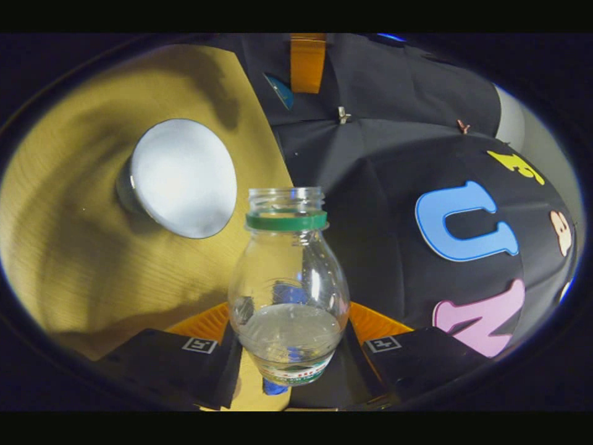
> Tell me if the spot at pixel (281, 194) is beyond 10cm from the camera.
no
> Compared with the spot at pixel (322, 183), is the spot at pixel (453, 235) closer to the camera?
yes
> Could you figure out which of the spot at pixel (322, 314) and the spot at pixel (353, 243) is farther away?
spot at pixel (353, 243)
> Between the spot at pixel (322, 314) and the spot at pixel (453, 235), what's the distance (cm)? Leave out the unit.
51.5
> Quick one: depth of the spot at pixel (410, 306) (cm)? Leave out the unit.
41.1
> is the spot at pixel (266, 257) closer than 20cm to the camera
yes
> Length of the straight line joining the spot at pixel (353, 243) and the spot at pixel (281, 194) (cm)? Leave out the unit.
50.5
